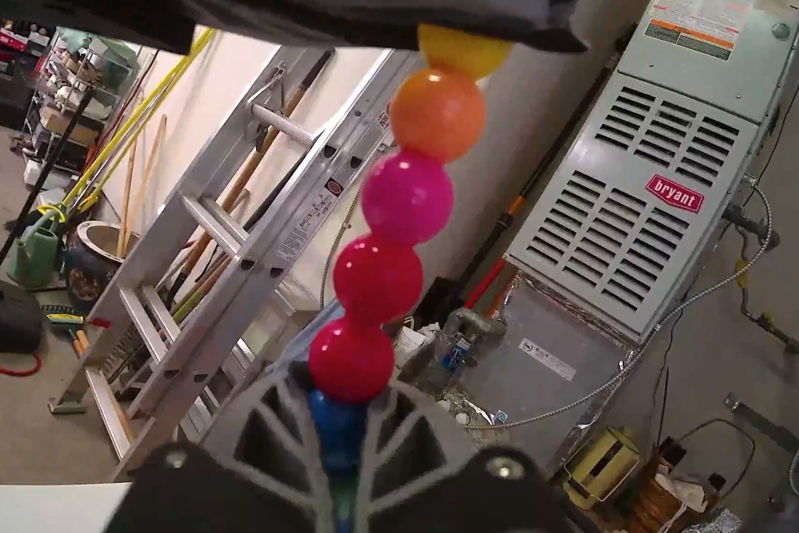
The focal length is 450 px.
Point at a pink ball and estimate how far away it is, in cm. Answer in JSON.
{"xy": [407, 207], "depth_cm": 10.0}
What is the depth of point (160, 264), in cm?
125.8
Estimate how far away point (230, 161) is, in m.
1.244
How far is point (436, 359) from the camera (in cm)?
125.8
